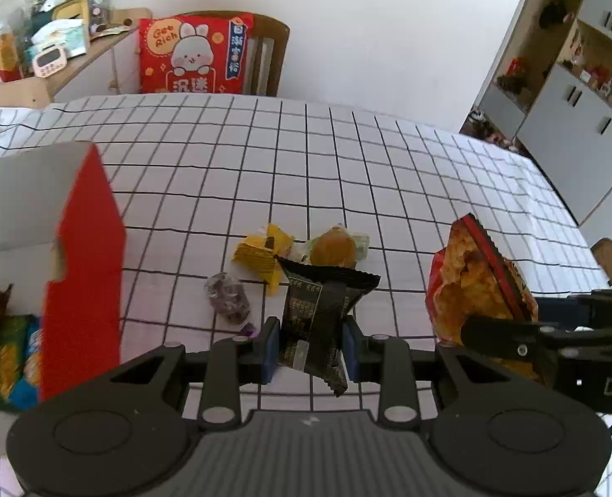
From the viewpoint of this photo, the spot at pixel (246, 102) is 17 inches away.
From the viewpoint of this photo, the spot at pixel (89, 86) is 20 inches away.
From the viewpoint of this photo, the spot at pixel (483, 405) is 2 inches away.
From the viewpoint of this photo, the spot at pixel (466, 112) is 44 inches away.
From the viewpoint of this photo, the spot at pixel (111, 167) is 12 inches away.
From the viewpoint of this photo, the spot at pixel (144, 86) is 31 inches away.
